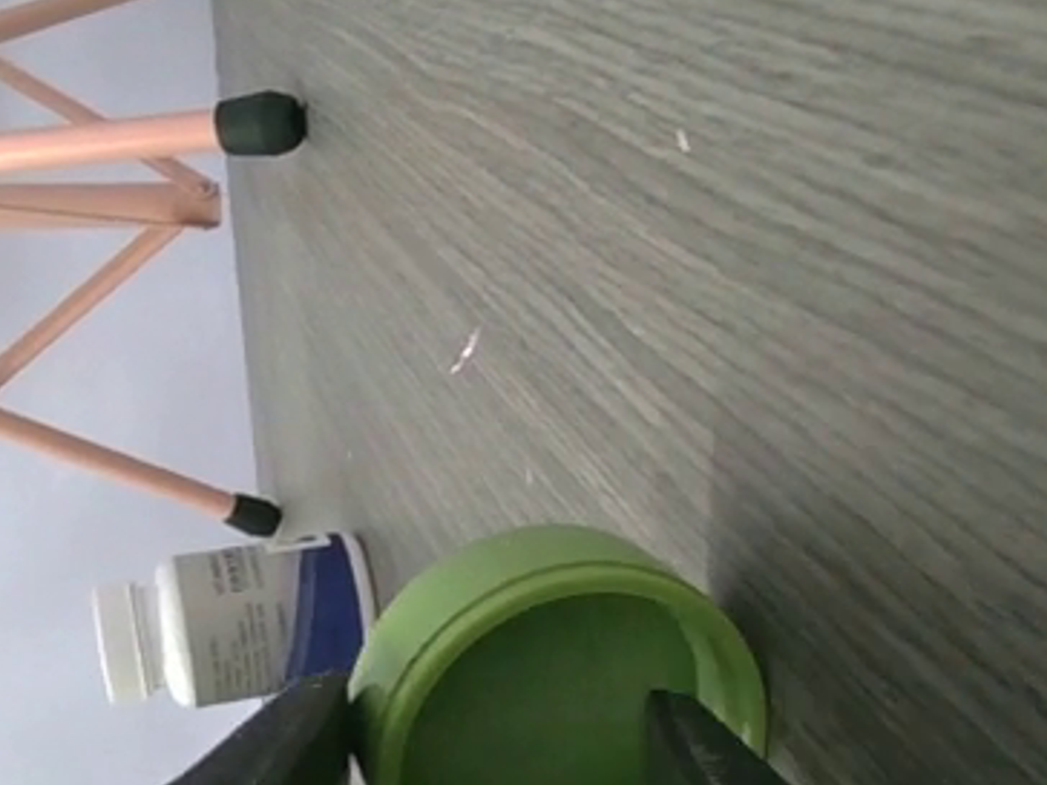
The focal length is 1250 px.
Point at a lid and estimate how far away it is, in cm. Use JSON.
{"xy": [122, 602], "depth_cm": 39.2}
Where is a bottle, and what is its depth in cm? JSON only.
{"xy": [248, 616], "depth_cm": 39.3}
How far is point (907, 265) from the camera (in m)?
0.113
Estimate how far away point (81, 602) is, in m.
0.811
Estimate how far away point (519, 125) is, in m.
0.206
